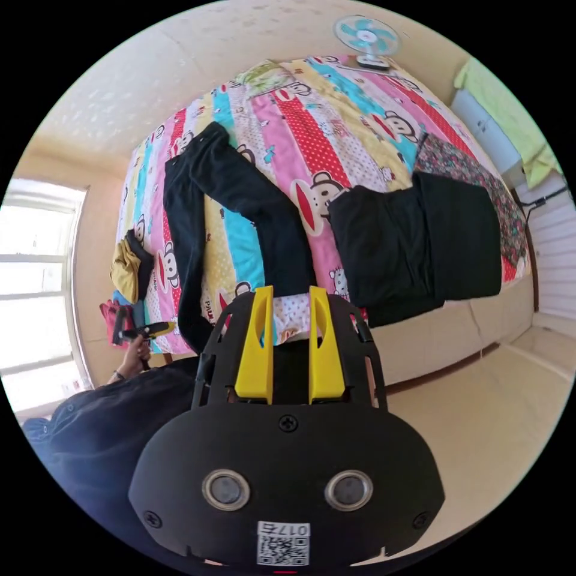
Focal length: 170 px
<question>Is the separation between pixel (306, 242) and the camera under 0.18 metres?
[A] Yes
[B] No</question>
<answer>[B] No</answer>
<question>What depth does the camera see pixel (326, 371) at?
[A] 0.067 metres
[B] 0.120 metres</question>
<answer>[A] 0.067 metres</answer>
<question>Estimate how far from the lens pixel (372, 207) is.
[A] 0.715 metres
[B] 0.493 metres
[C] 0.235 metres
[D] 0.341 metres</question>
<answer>[D] 0.341 metres</answer>
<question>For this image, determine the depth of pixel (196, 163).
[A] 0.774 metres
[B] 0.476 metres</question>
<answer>[B] 0.476 metres</answer>
